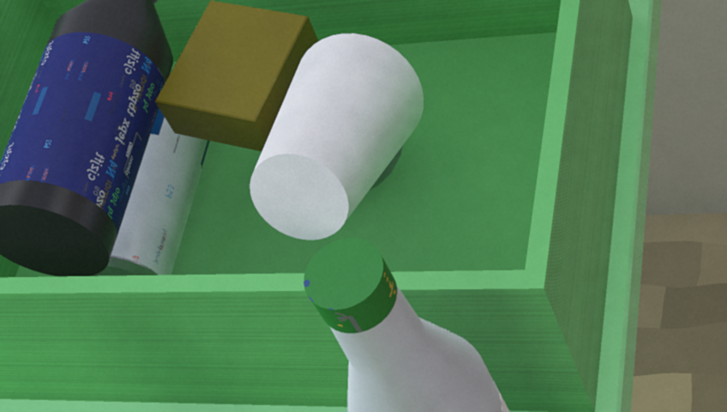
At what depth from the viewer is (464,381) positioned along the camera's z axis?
53.9 cm

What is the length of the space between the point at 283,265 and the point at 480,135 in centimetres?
13.8

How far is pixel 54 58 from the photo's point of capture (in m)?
0.739

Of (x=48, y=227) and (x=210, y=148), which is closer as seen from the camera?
(x=48, y=227)

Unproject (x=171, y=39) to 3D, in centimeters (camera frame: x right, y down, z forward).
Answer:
(-12.7, -11.0, 90.4)

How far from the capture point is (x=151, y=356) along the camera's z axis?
0.722 metres

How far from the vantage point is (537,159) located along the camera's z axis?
78.1 cm

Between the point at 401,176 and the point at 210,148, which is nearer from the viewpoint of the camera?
the point at 401,176

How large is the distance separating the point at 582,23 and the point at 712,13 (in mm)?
595

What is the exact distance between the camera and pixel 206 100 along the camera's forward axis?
2.445 feet

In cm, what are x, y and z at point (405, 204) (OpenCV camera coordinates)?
(2.4, -0.1, 79.2)

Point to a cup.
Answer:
(335,134)

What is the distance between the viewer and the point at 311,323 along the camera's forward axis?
657mm

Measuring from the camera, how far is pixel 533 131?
79.3cm

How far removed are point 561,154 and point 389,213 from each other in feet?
0.589

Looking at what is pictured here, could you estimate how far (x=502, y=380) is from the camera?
2.205 ft

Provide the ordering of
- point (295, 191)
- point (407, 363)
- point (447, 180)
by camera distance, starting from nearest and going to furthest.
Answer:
point (407, 363) < point (295, 191) < point (447, 180)

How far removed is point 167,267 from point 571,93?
0.873 feet
